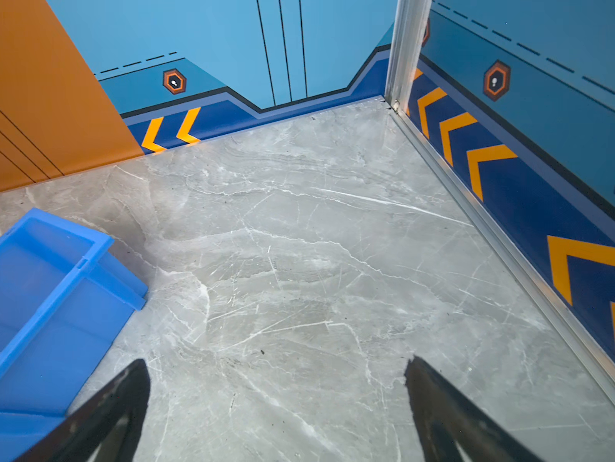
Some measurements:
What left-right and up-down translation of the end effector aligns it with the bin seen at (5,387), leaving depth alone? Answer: Left: 24.4 centimeters, down: 14.2 centimeters
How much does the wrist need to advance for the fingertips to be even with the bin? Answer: About 8.7 centimeters
